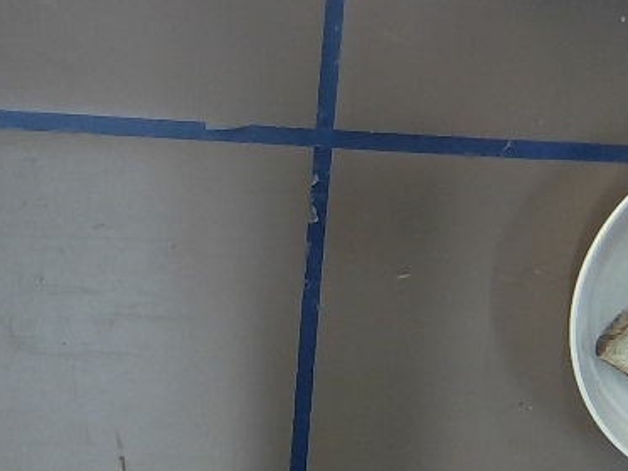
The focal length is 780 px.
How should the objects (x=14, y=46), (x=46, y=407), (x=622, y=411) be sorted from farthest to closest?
(x=622, y=411), (x=46, y=407), (x=14, y=46)

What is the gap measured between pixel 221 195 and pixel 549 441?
24.2 centimetres

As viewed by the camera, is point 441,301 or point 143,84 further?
point 441,301

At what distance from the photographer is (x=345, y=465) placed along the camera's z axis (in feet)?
1.502

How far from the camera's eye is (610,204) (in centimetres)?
45.6

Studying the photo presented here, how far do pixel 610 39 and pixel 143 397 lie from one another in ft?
1.060

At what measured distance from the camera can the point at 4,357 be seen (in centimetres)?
42.6

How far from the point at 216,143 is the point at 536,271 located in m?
0.194

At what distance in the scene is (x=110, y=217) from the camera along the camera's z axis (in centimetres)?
42.3

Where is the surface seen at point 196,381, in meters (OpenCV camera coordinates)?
(-0.068, 0.084, 0.441)

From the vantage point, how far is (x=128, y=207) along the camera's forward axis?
0.423 metres

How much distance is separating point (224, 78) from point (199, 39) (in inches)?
0.94

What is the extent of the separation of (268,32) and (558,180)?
0.588 feet

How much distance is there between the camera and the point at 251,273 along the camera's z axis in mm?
436

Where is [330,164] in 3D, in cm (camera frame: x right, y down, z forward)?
(0.9, -3.9, 43.3)

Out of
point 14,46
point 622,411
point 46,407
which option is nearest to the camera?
point 14,46

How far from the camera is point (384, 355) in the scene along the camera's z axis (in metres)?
0.452

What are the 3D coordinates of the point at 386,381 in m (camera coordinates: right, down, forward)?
(0.042, 0.084, 0.454)

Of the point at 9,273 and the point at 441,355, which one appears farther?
the point at 441,355

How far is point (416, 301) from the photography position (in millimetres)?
449

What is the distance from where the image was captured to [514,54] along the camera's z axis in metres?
0.437

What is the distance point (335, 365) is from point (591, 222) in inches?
6.47

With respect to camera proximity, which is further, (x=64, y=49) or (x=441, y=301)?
(x=441, y=301)
